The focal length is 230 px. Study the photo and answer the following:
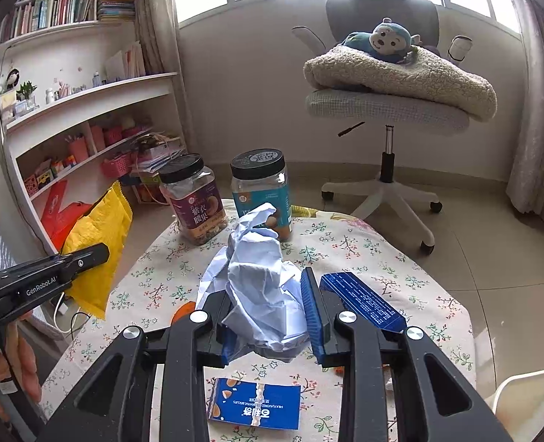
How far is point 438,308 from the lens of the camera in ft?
0.82

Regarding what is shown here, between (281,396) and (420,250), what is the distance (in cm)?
72.6

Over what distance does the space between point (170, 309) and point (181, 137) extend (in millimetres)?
1193

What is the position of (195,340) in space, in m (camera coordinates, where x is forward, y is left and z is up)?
(0.066, 0.026, -0.041)

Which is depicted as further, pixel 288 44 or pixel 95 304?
pixel 288 44

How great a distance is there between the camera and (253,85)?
107.4cm

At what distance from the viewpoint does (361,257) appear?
0.37m

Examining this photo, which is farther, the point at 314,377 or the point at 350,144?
the point at 350,144

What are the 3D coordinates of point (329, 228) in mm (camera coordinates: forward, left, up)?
(437, -113, -14)

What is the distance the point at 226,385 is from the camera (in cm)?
20.4

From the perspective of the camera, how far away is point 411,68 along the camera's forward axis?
389 mm

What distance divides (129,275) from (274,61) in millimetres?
1149

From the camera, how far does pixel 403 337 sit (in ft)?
0.20

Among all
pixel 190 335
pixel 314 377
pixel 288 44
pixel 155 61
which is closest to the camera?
pixel 190 335

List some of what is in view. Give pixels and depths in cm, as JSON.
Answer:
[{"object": "flat blue wrapper", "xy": [254, 403], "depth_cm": 18.3}, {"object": "grey office chair", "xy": [385, 100], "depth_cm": 44.8}, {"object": "dark blue box", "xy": [363, 300], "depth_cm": 24.1}]

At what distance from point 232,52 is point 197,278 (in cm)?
119.8

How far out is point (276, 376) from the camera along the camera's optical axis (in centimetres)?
22.5

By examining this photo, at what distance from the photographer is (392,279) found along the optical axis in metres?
0.34
